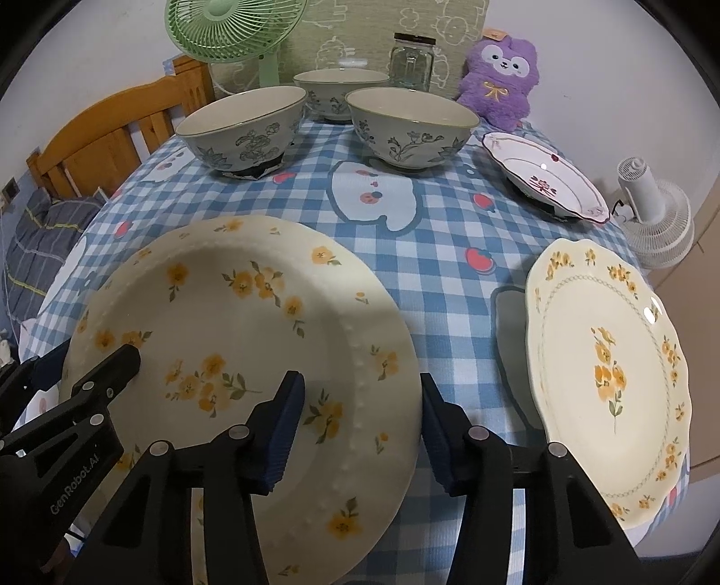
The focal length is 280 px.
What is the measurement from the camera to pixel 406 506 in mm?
106

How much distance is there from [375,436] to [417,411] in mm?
18

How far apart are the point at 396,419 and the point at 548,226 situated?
0.248 meters

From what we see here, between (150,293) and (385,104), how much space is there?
278 mm

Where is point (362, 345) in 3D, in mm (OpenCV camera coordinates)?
(2, 15, 115)

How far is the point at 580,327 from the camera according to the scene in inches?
6.04

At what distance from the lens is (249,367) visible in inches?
5.22

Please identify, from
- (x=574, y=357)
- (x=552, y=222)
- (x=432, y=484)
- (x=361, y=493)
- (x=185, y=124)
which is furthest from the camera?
(x=552, y=222)

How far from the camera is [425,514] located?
0.104m

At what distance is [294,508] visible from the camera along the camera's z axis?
85mm

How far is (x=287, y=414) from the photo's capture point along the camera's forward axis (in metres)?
0.088

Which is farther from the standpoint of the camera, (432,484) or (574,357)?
(574,357)

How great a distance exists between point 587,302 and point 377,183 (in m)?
0.205

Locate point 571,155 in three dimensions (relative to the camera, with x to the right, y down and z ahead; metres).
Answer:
(0.551, -0.395, 0.470)

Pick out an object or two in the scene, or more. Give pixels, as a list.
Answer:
- glass jar (411, 60)
- white fan (657, 216)
- purple plush toy (497, 80)
- scalloped cream plate (608, 359)

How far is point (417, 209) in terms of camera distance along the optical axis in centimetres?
21.3

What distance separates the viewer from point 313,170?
0.784 ft

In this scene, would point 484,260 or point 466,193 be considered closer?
point 484,260
